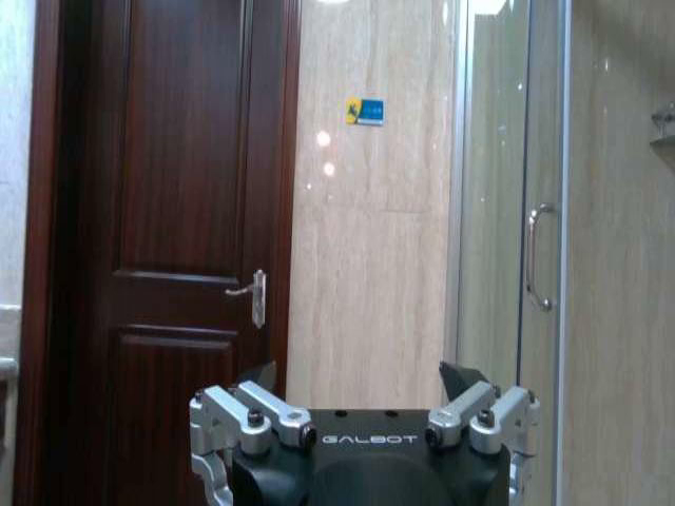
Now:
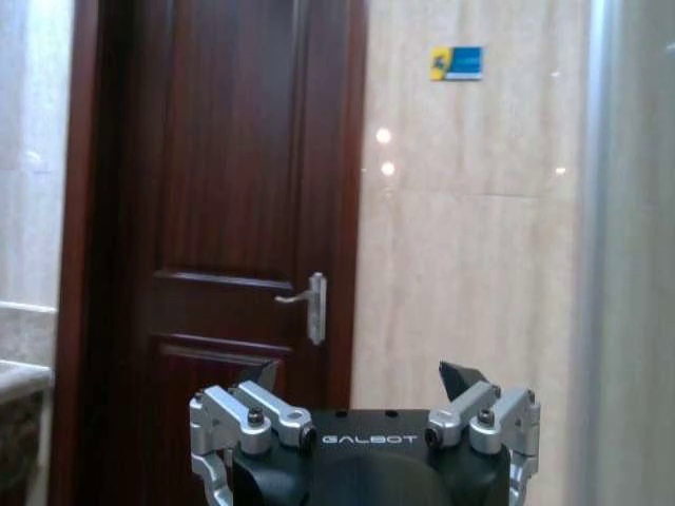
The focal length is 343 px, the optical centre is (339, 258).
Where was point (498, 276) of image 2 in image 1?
[394, 271]
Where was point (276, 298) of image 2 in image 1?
[225, 291]
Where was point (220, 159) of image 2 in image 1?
[175, 175]
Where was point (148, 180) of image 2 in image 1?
[107, 191]
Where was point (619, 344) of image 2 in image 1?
[473, 317]
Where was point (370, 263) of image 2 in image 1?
[300, 262]
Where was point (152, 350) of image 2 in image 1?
[112, 340]
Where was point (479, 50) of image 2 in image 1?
[381, 102]
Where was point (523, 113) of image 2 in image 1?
[412, 151]
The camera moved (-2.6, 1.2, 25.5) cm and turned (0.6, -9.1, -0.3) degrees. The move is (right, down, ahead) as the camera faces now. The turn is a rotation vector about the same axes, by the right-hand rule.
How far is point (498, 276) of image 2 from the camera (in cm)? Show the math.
Match in image 1: (394, 271)
Lens distortion: small
Without the rotation = (394, 271) rotated by (-0.6, 9.1, 0.3) degrees = (452, 276)
Parallax in x = 452 - 498 = -46 px
Pixels from centre = 452 - 339 = 113 px
Depth = (focal length · move right - pixels from centre · move ahead) / parallax = (343 · (-2.6) - 113 · 25.5) / (-46) = (-891.8 - 2881.5) / (-46) = -3773.3 / (-46) = 82.0 cm
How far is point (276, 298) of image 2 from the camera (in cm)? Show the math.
Match in image 1: (225, 291)
Lens distortion: small, but non-square pixels can throw off triangulation
Depth ≈ 93.9 cm
